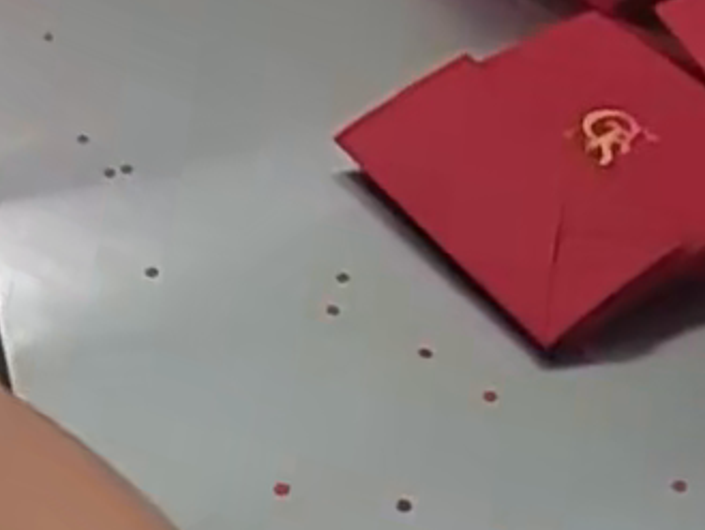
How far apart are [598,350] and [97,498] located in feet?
0.91

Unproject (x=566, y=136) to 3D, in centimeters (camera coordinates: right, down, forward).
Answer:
(8.6, -5.1, 57.5)

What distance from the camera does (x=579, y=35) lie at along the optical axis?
626 millimetres

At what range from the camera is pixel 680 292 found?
1.751 feet

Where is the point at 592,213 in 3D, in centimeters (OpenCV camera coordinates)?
(9.2, -2.0, 55.0)

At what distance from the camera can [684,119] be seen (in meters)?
0.58

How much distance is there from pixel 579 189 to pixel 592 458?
0.12 metres

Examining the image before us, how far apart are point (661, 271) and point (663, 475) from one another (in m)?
0.08

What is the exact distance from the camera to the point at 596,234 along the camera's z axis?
541 mm

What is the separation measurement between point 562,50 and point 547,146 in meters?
0.06

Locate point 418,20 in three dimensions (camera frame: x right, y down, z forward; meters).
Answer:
(0.037, -0.135, 0.793)

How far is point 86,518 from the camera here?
287mm

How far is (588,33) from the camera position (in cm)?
62.8

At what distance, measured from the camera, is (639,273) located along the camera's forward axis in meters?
0.53

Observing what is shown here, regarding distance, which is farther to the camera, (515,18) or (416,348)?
(515,18)

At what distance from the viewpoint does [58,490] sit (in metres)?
0.29

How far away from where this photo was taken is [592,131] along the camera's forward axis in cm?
57.9

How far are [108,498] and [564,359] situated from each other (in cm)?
26.5

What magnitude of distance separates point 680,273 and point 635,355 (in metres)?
0.03
